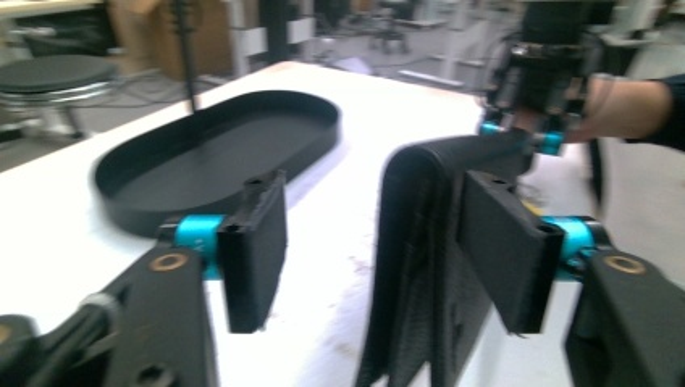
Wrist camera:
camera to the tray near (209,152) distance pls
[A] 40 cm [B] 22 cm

[A]

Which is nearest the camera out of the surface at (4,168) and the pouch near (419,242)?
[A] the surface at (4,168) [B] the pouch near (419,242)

[B]

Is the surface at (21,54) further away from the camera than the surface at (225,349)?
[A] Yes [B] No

[A]

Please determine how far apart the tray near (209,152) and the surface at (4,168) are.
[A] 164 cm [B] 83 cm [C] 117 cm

[A]

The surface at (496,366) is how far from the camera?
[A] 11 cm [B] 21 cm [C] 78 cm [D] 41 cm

[B]

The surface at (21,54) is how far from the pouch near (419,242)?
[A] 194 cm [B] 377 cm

[A]

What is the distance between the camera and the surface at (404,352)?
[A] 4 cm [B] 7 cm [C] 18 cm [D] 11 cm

[D]

